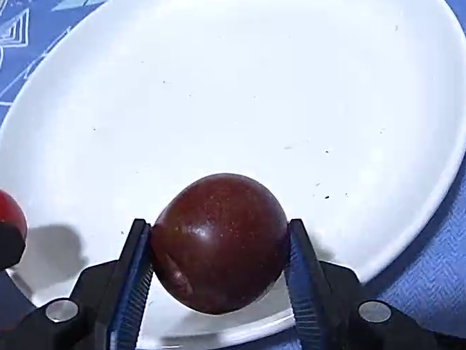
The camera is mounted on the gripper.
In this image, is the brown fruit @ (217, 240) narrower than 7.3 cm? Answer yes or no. Yes
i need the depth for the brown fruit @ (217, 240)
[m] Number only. 0.099
